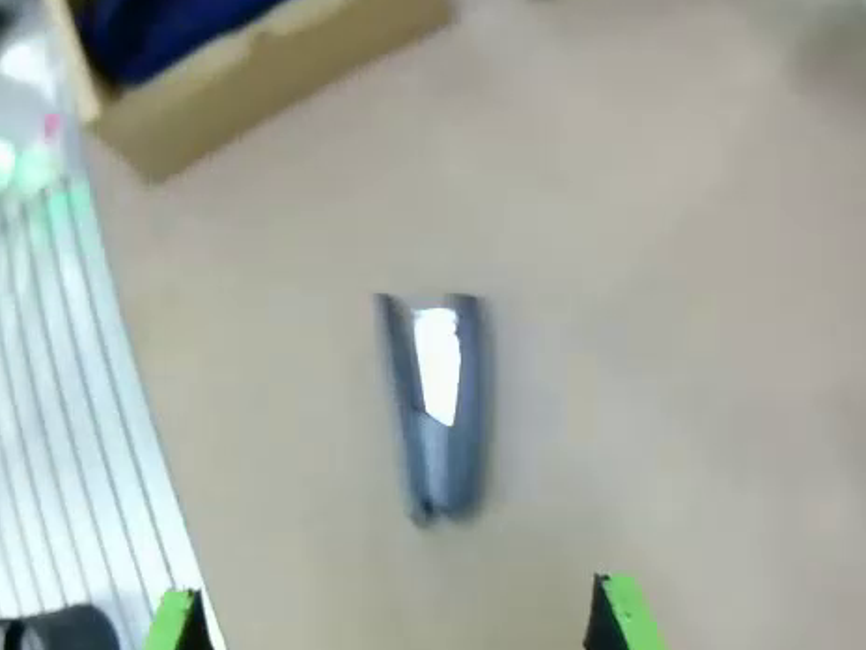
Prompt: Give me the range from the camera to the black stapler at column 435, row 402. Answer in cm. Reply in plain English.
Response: Maybe 34 centimetres.

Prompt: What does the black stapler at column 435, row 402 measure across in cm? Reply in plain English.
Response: Around 5 centimetres across.

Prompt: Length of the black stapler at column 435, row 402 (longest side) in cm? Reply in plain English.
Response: Looks like 11 centimetres.

